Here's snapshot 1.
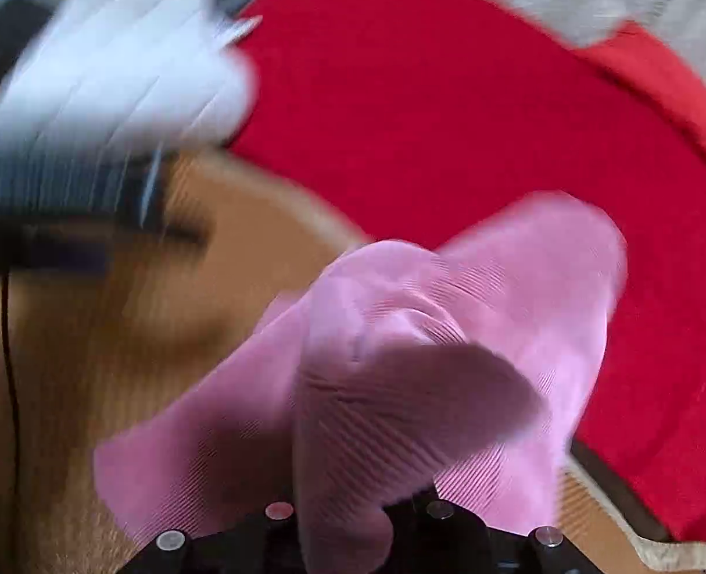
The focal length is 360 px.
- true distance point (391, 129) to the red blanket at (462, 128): 0.101m
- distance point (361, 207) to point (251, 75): 0.349m
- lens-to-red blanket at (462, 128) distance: 0.465m
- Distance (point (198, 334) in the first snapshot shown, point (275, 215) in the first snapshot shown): 0.238m
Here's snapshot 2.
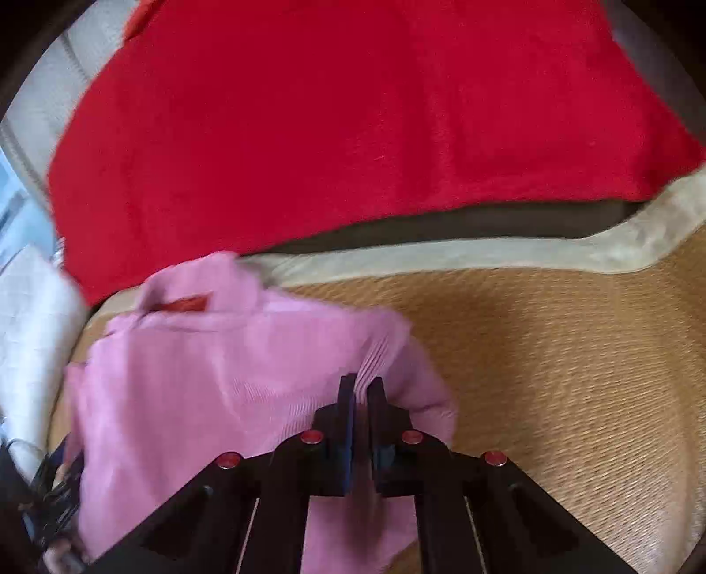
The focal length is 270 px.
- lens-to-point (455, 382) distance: 0.180m
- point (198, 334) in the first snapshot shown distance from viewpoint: 0.295m
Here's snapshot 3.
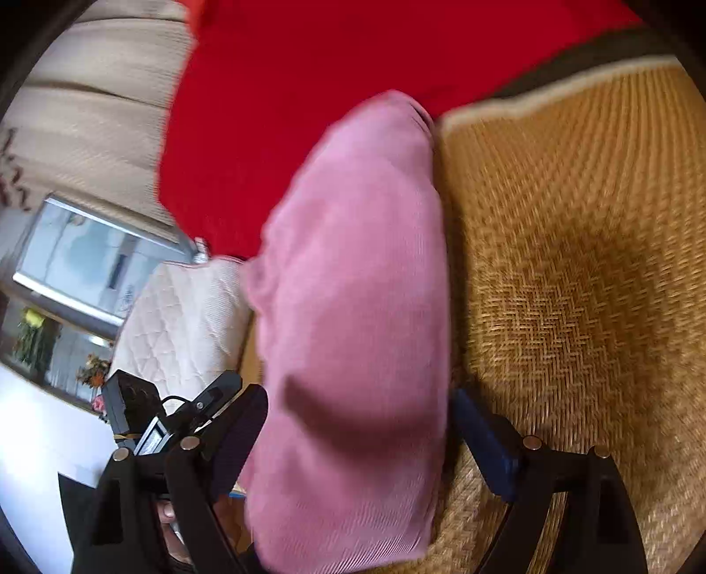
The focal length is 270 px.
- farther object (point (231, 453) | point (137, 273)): Point (137, 273)
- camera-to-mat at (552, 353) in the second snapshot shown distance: 0.169m
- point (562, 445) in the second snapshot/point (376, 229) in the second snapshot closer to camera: Point (562, 445) in the second snapshot
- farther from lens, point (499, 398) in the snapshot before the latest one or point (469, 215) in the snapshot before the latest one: Point (469, 215) in the snapshot before the latest one
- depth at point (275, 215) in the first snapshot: 0.485m
